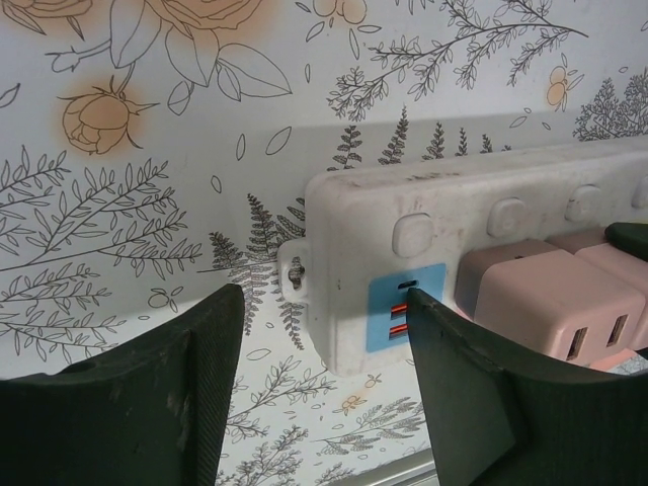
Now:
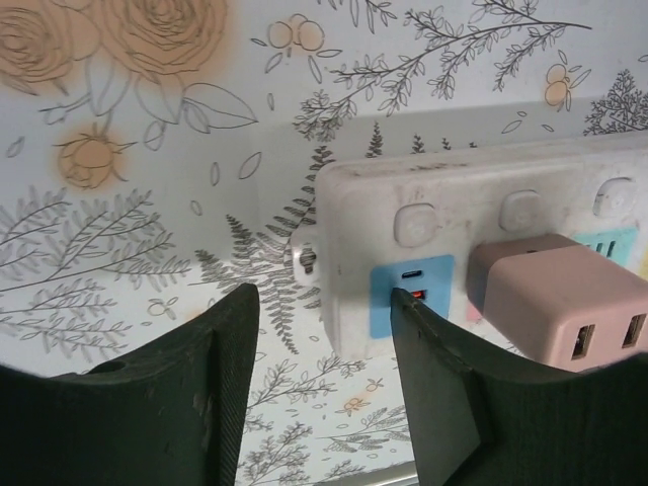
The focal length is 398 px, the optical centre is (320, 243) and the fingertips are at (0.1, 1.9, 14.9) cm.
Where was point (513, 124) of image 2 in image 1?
[520, 119]
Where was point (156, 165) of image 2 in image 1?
[177, 132]
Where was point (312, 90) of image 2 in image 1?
[349, 66]
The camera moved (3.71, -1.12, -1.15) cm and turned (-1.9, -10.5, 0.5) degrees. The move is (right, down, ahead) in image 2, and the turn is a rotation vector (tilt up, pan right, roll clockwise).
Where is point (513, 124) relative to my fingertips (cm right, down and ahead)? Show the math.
In image 1: (520, 119)
Lens distortion: small
With the camera's turn undone = (520, 119) rotated by (1.9, 10.5, -0.5) degrees = (624, 86)
Parallax in x = 624 - 513 = 111 px
Pixels from centre = 624 - 320 = 304 px
Depth = (focal length × move right - pixels from centre × move ahead) / parallax = (398 × 3.71 - 304 × (-1.15)) / 111 = (1476.58 - (-349.6)) / 111 = 1826.18 / 111 = 16.5 cm
Right of the camera = (x - centre x) × depth / focal length = (513 - 320) × 16.5 / 398 = 8.0 cm
Down from the camera = (y - centre y) × depth / focal length = (124 - 243) × 16.5 / 398 = -4.9 cm
Offset = (right, down, depth) - fingertips = (8.0, -4.9, 16.5) - (0.1, 1.9, 14.9) = (7.9, -6.8, 1.6) cm
Between the fingers? no
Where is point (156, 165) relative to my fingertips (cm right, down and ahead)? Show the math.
In image 1: (177, 132)
Lens distortion: small
With the camera's turn undone = (177, 132) rotated by (1.9, 10.5, -0.5) degrees = (253, 124)
Parallax in x = 253 - 156 = 97 px
Pixels from centre = 253 - 320 = -67 px
Depth = (focal length × move right - pixels from centre × move ahead) / parallax = (398 × 3.71 - (-67) × (-1.15)) / 97 = (1476.58 - 77.05) / 97 = 1399.53 / 97 = 14.4 cm
Right of the camera = (x - centre x) × depth / focal length = (156 - 320) × 14.4 / 398 = -5.9 cm
Down from the camera = (y - centre y) × depth / focal length = (165 - 243) × 14.4 / 398 = -2.8 cm
Offset = (right, down, depth) - fingertips = (-5.9, -2.8, 14.4) - (0.1, 1.9, 14.9) = (-6.0, -4.7, -0.5) cm
Between the fingers? no
